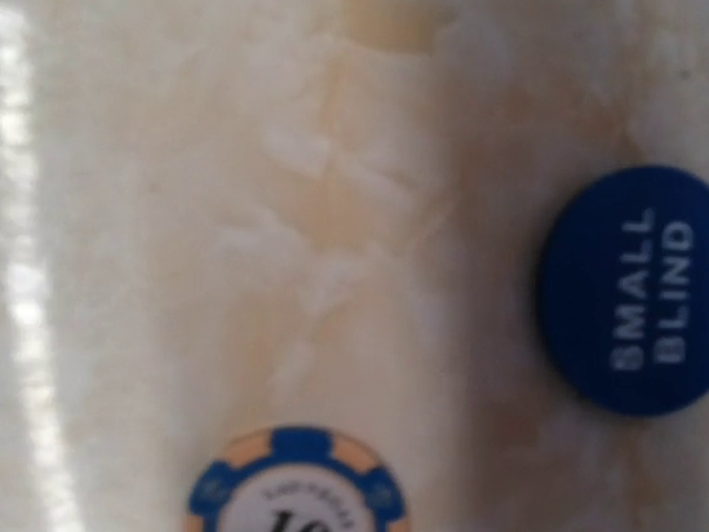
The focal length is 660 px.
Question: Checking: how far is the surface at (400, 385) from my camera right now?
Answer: Roughly 11.5 cm.

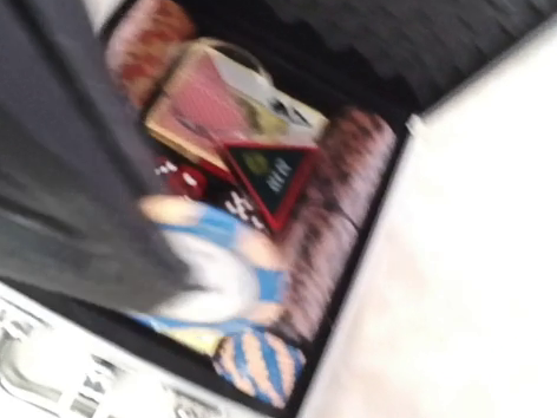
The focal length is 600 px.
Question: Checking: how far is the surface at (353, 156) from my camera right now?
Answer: Roughly 33.9 cm.

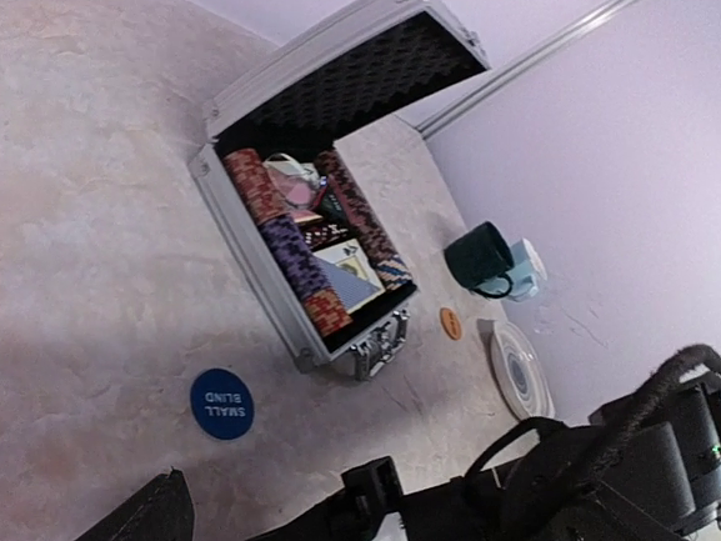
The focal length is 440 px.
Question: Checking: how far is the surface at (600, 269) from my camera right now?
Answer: Roughly 78.5 cm.

